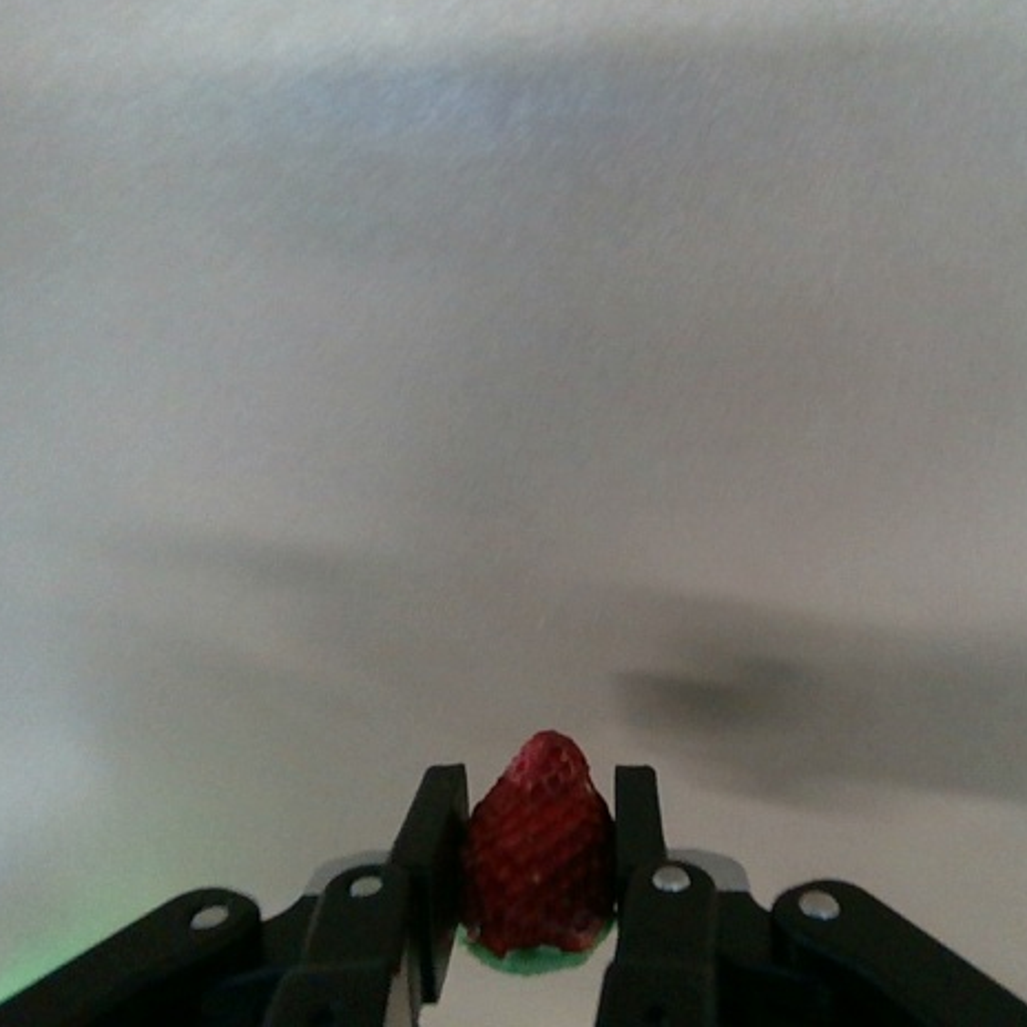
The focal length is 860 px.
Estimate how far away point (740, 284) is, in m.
0.143
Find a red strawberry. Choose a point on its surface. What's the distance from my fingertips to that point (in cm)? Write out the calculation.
Where the fingertips would meet: pixel (540, 811), depth ≈ 16.4 cm
Red strawberry: pixel (538, 862), depth ≈ 13.6 cm
Forward = object depth - fingertip depth = 13.6 - 16.4 = -2.8 cm
Right of the fingertips ≈ 0.2 cm
Down from the fingertips ≈ -0.2 cm
Total distance = √(forward² + right² + down²) = √((-2.8)² + 0.2² + (-0.2)²) = 2.8 cm
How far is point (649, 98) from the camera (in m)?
0.135
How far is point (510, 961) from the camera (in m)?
0.137
